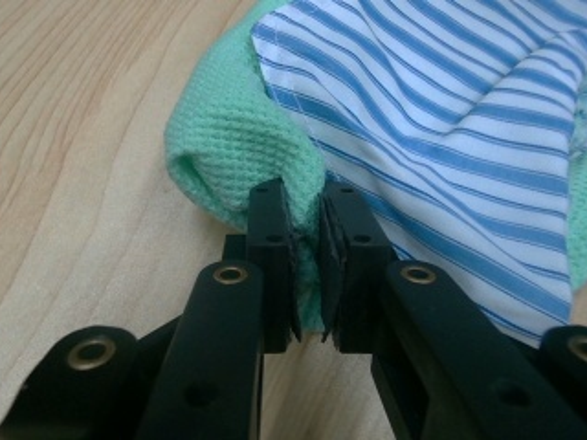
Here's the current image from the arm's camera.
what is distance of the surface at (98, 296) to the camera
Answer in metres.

Roughly 0.107 m.

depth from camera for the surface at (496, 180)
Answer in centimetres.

It's about 11.1 cm away.

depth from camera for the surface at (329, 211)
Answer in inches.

Estimated at 3.6 in.

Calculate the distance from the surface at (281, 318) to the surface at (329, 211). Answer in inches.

It's about 1.0 in.

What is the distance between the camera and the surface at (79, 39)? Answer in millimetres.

Its depth is about 143 mm.

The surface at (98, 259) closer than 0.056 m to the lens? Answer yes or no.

no

